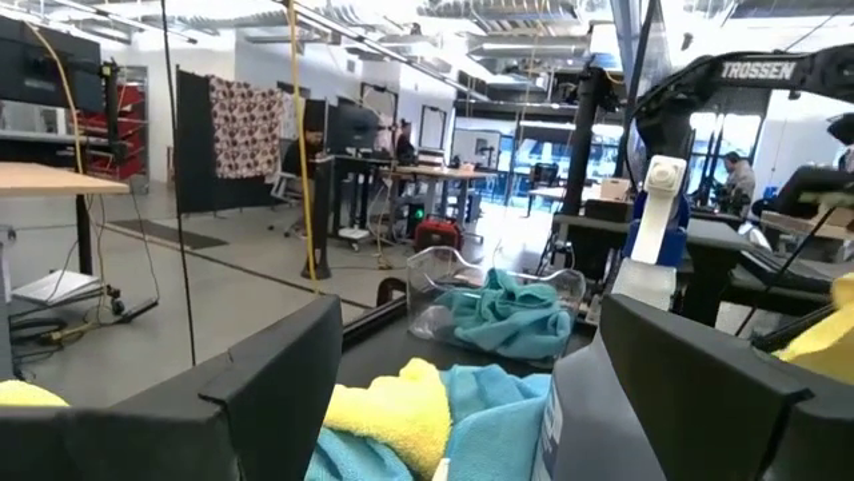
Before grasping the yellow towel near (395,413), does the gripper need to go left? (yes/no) yes
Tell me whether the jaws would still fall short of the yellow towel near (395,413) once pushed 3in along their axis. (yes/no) yes
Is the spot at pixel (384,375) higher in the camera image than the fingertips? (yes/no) no
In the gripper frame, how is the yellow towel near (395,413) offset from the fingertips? left 1.5in, down 7.0in, forward 6.7in
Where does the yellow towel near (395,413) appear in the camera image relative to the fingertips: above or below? below
